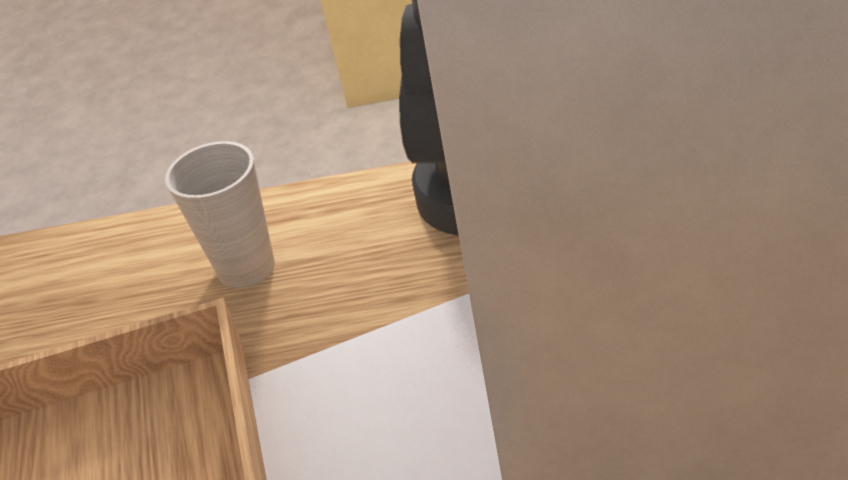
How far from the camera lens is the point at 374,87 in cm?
272.7

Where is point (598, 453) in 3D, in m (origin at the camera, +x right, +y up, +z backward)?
(0.098, -0.120, -0.562)

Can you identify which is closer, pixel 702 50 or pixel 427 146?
pixel 702 50

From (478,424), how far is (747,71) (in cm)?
40.0

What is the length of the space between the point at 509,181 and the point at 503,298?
0.072m

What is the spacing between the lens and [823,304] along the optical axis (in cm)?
48.2

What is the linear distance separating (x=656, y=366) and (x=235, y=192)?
1.360 ft

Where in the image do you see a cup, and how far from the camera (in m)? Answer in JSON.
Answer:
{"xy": [225, 211], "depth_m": 0.815}

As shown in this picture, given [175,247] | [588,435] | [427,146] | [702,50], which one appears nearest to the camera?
[702,50]

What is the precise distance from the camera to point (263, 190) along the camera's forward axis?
3.230 ft

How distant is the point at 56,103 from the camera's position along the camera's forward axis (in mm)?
3034

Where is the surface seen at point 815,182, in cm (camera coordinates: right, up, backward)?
(16.9, 2.5, -43.2)

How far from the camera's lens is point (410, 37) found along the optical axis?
0.808 metres

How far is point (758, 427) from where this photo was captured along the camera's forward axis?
0.546 m

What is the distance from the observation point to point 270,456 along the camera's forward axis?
737mm

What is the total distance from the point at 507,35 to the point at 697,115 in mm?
88

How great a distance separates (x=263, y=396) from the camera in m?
0.782

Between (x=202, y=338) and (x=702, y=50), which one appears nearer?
(x=702, y=50)
